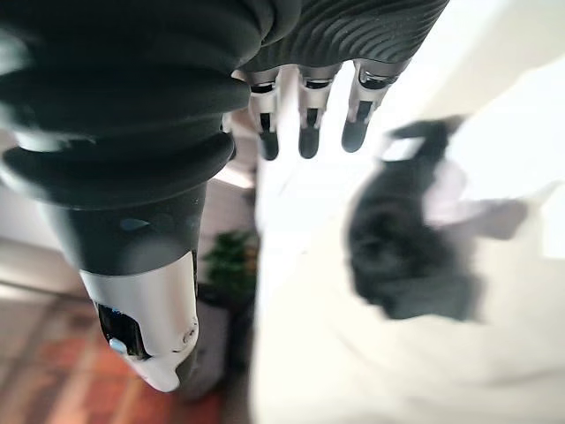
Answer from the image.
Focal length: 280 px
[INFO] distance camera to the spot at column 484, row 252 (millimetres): 347
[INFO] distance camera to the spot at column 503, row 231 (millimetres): 331
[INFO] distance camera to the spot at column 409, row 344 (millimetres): 418
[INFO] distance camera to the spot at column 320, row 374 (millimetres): 564
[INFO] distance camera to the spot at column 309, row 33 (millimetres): 78
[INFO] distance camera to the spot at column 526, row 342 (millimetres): 313
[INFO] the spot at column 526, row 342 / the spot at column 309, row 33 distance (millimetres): 411
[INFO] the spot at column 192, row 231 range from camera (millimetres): 66
